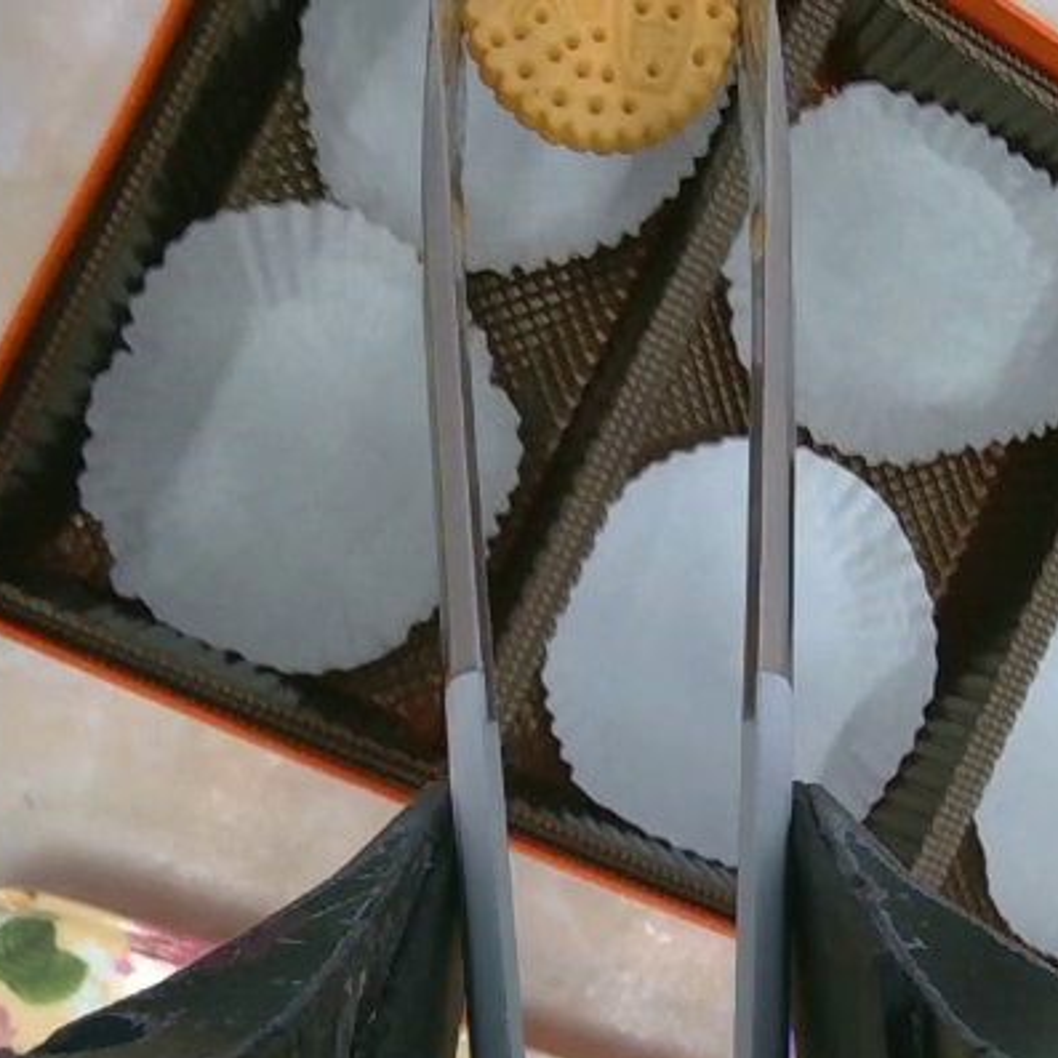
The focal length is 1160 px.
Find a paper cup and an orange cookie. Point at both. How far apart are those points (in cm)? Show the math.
Paper cup: at (259, 491), depth ≈ 25.4 cm
Orange cookie: at (603, 67), depth ≈ 19.3 cm
Gap across the image ≈ 10.1 cm
Depth gap = 25.4 - 19.3 = 6.1 cm
Total distance = √(gap across the image² + depth gap²) = √(10.1² + 6.1²) = 11.8 cm
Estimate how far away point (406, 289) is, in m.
0.249
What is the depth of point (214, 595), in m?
0.249
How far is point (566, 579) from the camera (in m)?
0.235
